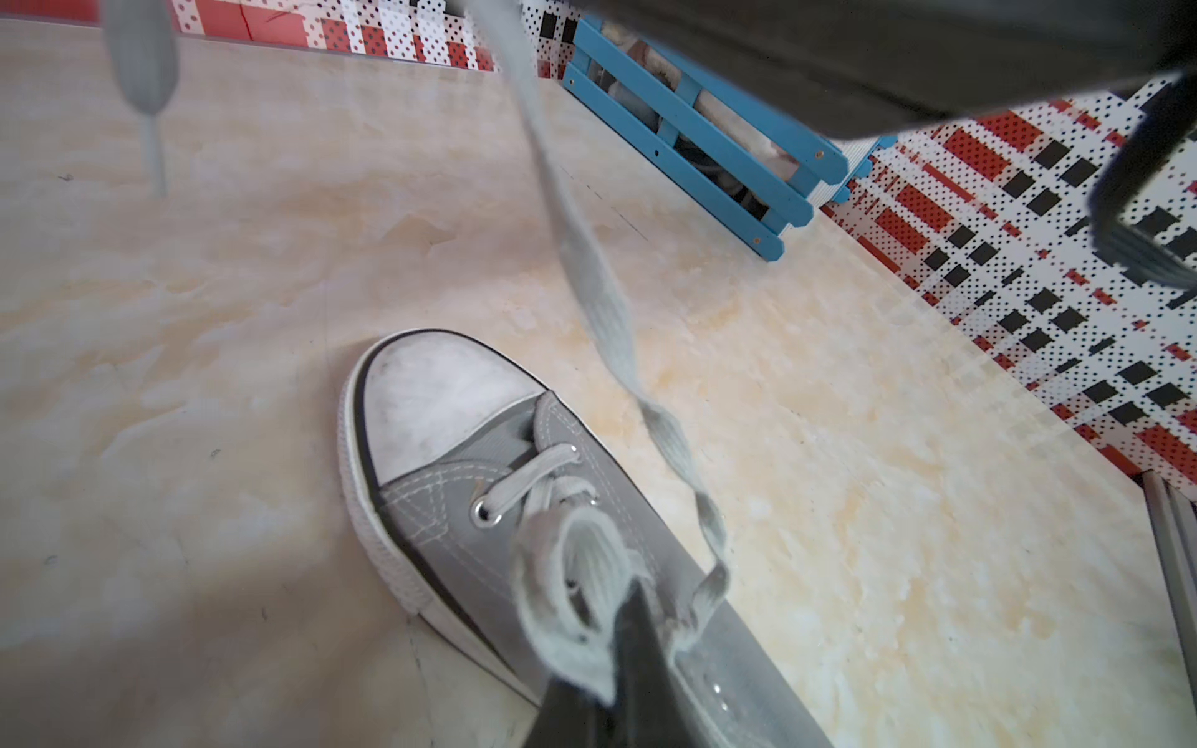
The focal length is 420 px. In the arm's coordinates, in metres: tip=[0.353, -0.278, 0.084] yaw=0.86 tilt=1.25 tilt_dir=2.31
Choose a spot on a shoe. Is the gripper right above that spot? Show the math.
Shoe: pixel (446, 416)
Where the gripper would land: (530, 671)
Gap right in the image ≈ -0.047 m
Gap up in the image ≈ 0.058 m
Image right, in the arm's axes = (cos(yaw), sin(yaw)) = (cos(0.86), sin(0.86)) = (0.652, 0.758)
Image up, in the arm's axes = (-sin(yaw), cos(yaw)) = (-0.758, 0.652)
Move = gap right × image right + gap up × image up = -0.047 × (0.652, 0.758) + 0.058 × (-0.758, 0.652) = (-0.075, 0.002) m
Goal = tip + move = (0.353, -0.278) + (-0.075, 0.002) = (0.278, -0.276) m
Length of the move = √((-0.075)² + 0.002²) = 0.075 m
Lined up (within 0.02 m)? 0.075 ≥ 0.02, so no
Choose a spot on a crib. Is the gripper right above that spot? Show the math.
Crib: pixel (833, 162)
Where the gripper would land: (530, 671)
Gap right in the image ≈ 0.186 m
Gap up in the image ≈ 0.321 m
Image right, in the arm's axes = (cos(yaw), sin(yaw)) = (cos(0.86), sin(0.86)) = (0.652, 0.758)
Image up, in the arm's axes = (-sin(yaw), cos(yaw)) = (-0.758, 0.652)
Move = gap right × image right + gap up × image up = 0.186 × (0.652, 0.758) + 0.321 × (-0.758, 0.652) = (-0.122, 0.350) m
Goal = tip + move = (0.353, -0.278) + (-0.122, 0.350) = (0.231, 0.072) m
Length of the move = √((-0.122)² + 0.350²) = 0.371 m
Lined up (within 0.02 m)? 0.371 ≥ 0.02, so no
